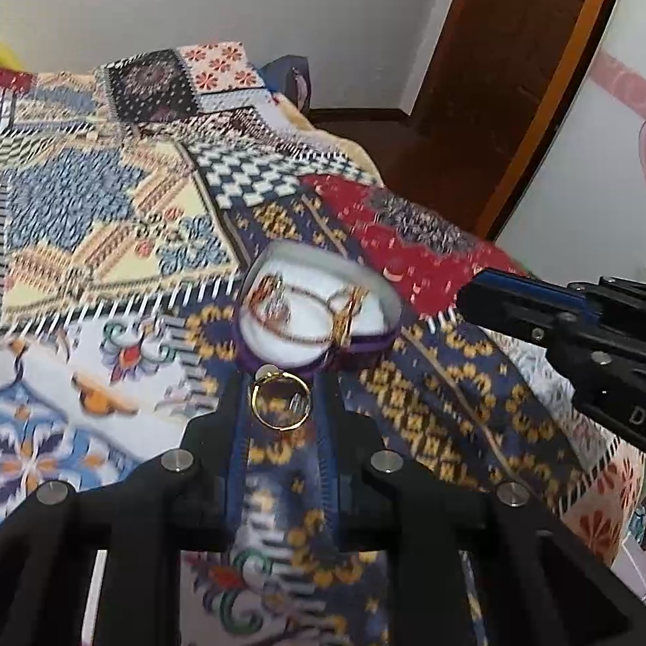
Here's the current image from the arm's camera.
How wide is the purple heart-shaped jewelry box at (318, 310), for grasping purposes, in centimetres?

About 9.1 cm.

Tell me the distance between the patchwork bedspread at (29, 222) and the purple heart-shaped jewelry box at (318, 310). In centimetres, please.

About 22.8 cm.

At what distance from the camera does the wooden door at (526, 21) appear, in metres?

About 1.311 m.

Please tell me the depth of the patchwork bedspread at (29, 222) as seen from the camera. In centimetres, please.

About 27.4 cm.

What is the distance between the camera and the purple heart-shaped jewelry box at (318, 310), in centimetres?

About 24.3 cm.

